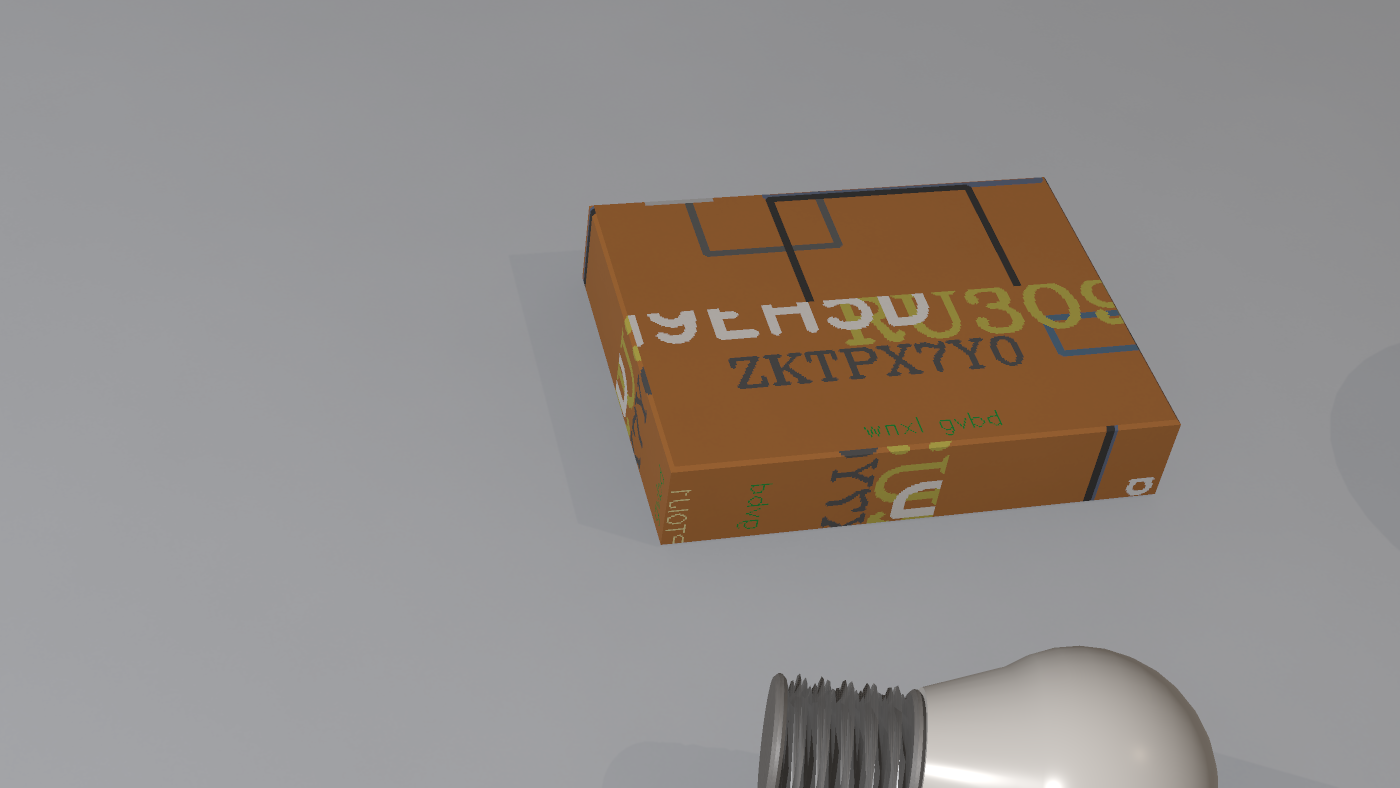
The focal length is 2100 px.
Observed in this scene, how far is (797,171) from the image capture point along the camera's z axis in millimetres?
523

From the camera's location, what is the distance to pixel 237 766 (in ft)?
1.241

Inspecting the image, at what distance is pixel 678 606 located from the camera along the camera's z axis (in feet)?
1.367

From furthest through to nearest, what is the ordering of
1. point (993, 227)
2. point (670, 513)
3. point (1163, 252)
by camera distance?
point (1163, 252) → point (993, 227) → point (670, 513)

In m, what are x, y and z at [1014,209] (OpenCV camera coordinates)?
(0.072, -0.043, 0.484)

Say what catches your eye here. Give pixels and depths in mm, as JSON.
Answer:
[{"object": "box", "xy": [867, 358], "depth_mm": 442}]

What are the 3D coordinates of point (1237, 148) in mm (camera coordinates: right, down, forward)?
(141, -64, 551)

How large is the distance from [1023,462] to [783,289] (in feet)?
0.211

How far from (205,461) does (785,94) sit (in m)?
0.192

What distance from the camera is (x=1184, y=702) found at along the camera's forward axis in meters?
0.360

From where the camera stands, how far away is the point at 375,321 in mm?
467

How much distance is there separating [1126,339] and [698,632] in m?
0.118

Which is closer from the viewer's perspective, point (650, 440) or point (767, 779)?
point (767, 779)

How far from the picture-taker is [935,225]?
0.477 m

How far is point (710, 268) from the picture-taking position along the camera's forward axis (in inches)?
18.00

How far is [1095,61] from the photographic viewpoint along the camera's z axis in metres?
0.573

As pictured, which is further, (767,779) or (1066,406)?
(1066,406)

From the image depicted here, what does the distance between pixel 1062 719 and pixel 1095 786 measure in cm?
1.2
